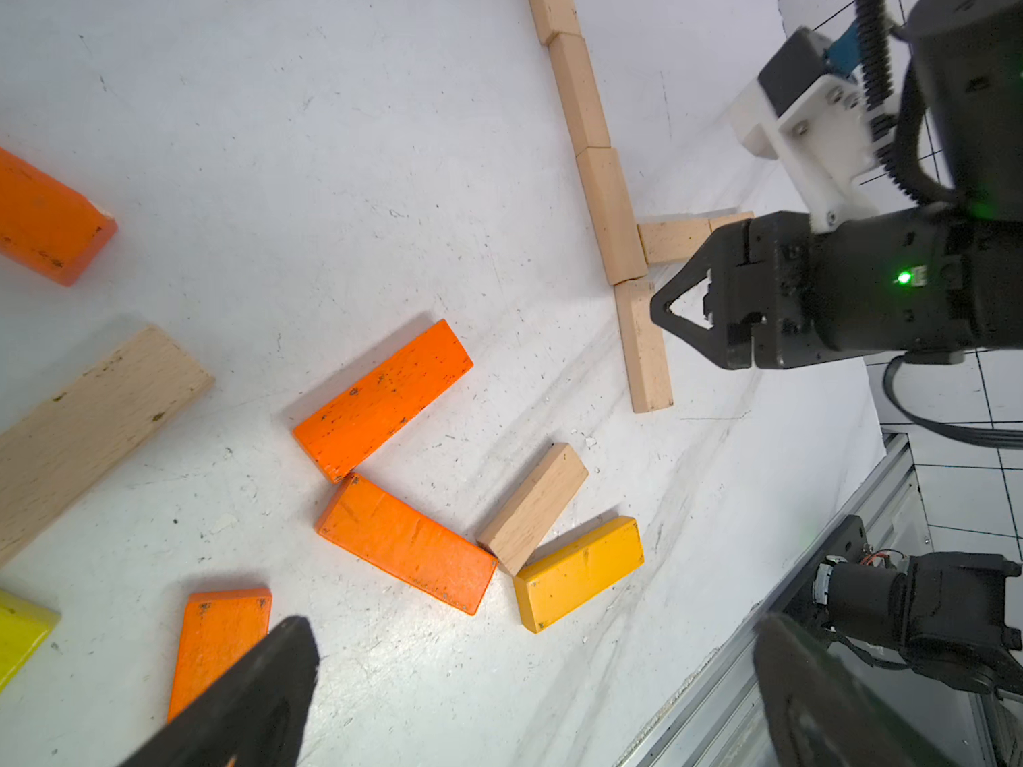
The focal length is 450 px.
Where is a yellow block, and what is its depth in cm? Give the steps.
Location: (572, 575)
Edges: (565, 546), (593, 596)
Span in the image = sqrt((593 - 565)^2 + (596 - 546)^2) = 57 px
Actual span ≈ 3.5 cm
Depth = focal length * actual span / span in the image = 450 * 3.5 / 57 = 27.6 cm
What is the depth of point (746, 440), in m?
0.404
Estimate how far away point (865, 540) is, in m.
0.495
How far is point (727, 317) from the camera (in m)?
0.222
